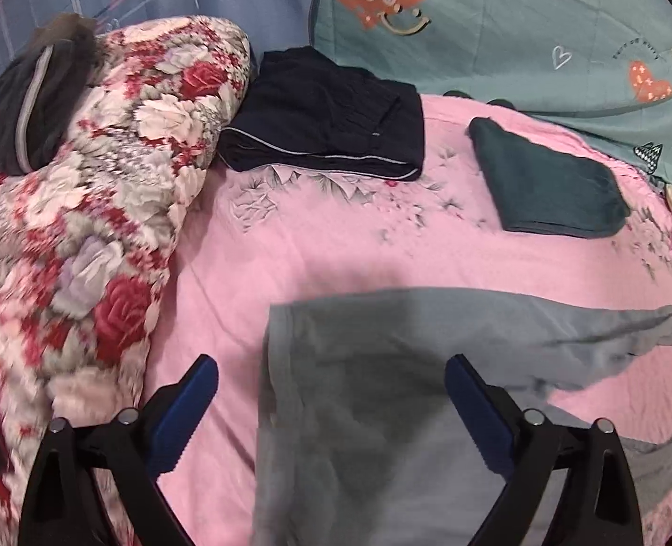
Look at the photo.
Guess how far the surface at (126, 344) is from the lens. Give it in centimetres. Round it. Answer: 18 cm
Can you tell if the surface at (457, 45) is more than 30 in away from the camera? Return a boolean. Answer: false
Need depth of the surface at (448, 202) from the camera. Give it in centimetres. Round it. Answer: 31 cm
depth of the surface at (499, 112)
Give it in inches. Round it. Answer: 15 in
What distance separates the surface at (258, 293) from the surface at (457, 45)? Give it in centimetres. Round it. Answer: 48 cm
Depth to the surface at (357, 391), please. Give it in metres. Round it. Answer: 0.20 m
